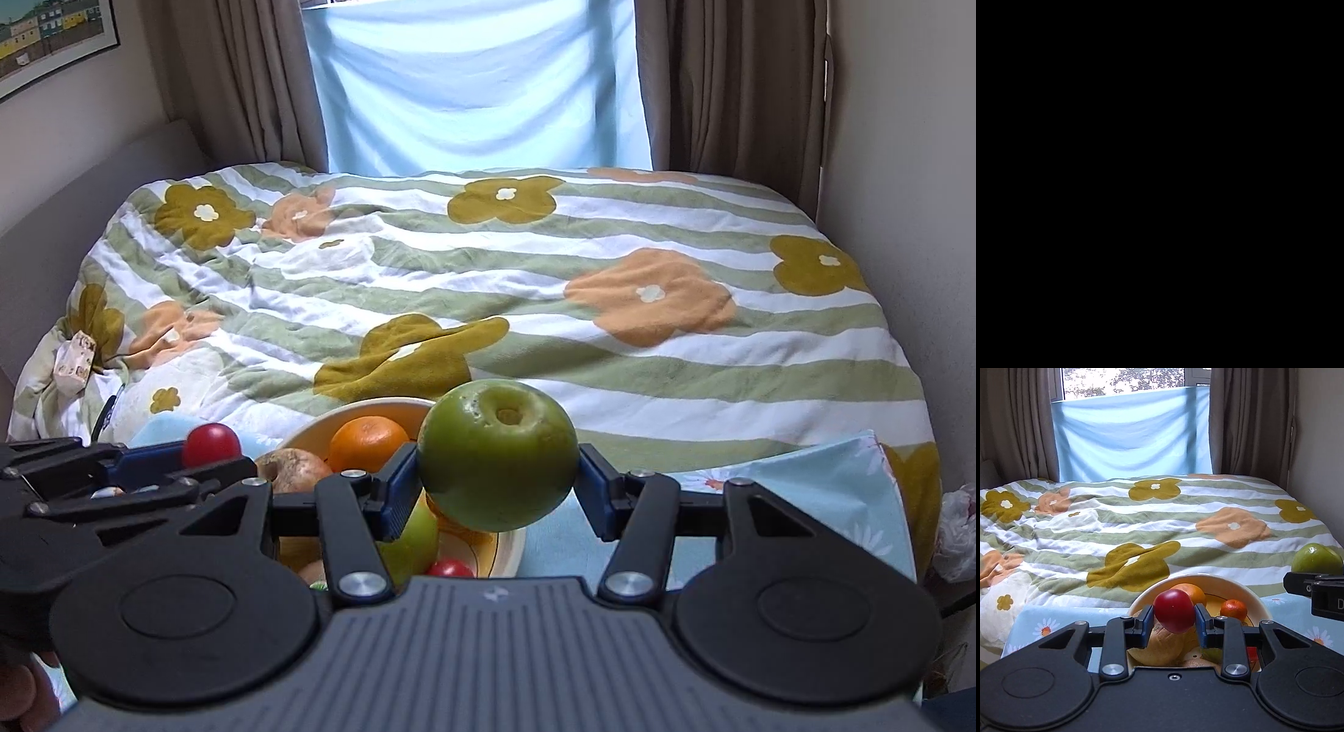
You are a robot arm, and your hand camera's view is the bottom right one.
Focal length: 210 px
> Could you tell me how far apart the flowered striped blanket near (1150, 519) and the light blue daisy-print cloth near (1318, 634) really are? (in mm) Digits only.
723
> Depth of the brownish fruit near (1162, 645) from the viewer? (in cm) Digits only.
20.4
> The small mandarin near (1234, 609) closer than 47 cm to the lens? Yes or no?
yes
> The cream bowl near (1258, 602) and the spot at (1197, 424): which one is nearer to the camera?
cream bowl near (1258, 602)
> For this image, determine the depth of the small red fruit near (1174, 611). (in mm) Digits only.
135
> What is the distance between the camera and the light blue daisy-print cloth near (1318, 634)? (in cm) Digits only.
23.9
